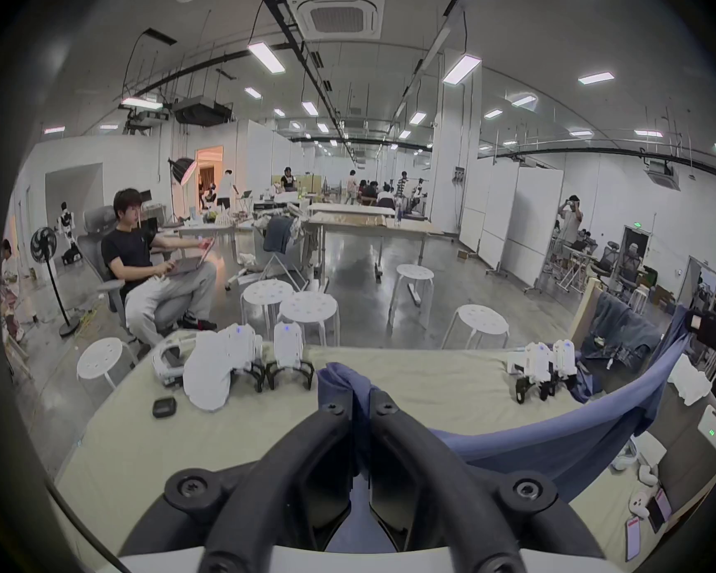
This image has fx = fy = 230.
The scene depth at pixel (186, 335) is 2.4 feet.
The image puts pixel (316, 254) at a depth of 8.6 feet.
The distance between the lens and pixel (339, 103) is 19.3 feet.
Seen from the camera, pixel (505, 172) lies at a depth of 9.9 feet.
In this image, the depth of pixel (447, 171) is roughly 16.3 feet.
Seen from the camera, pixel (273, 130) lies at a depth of 19.0 feet.
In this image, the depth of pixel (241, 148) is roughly 17.2 feet.
